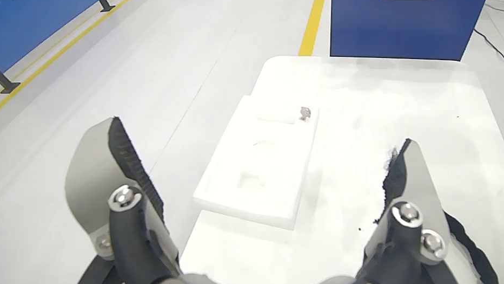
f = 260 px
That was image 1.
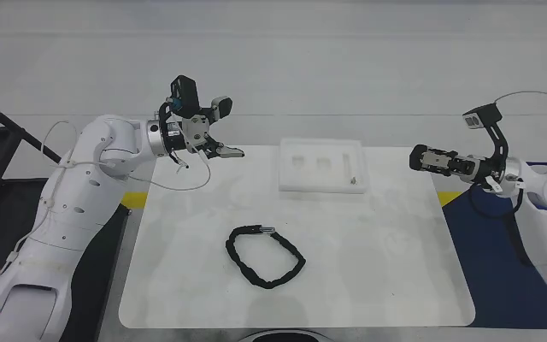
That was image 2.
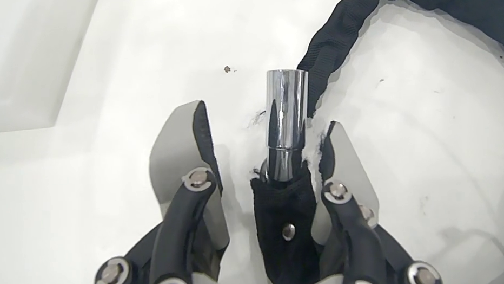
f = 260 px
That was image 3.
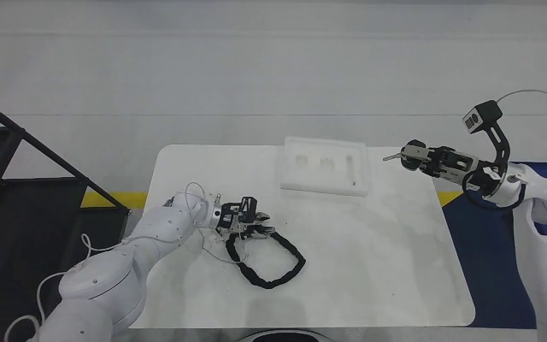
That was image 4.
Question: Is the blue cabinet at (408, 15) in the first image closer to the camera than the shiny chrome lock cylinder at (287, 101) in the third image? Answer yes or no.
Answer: no

